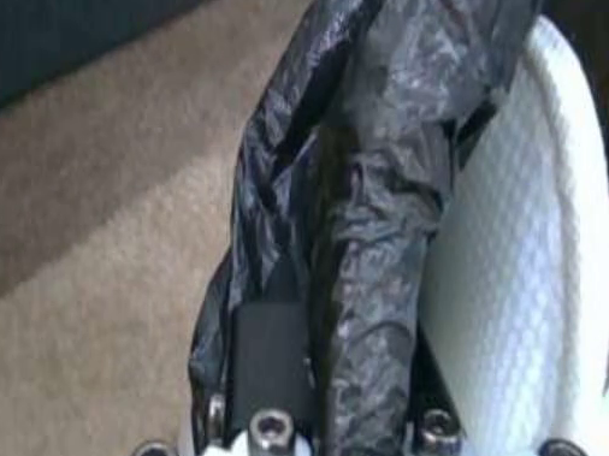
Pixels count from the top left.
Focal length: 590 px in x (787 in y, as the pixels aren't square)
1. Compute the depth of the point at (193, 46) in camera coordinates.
68.7 cm
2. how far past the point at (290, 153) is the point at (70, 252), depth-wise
38.6 cm
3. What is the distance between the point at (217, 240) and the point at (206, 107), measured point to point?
13.3 cm
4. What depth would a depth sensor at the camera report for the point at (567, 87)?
12.1 cm
